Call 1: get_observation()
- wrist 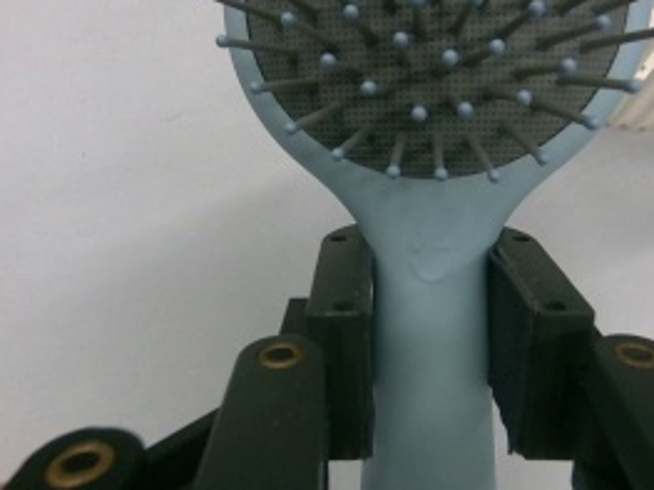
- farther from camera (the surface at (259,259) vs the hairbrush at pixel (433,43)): The surface at (259,259)
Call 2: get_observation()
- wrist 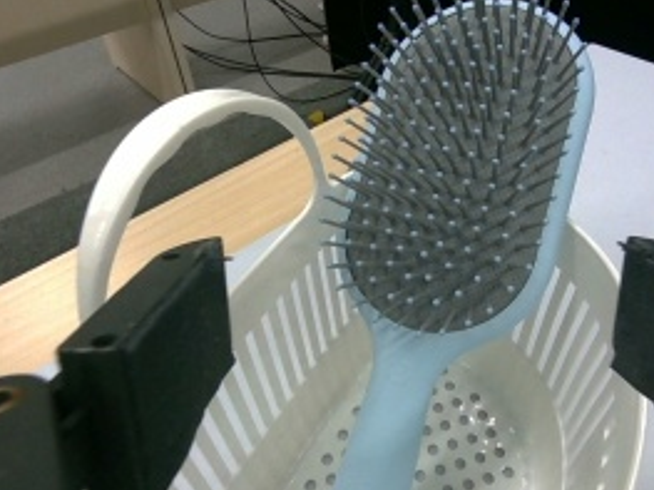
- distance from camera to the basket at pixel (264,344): 0.195 meters
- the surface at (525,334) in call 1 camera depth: 0.075 meters
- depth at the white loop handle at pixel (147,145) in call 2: 0.123 meters
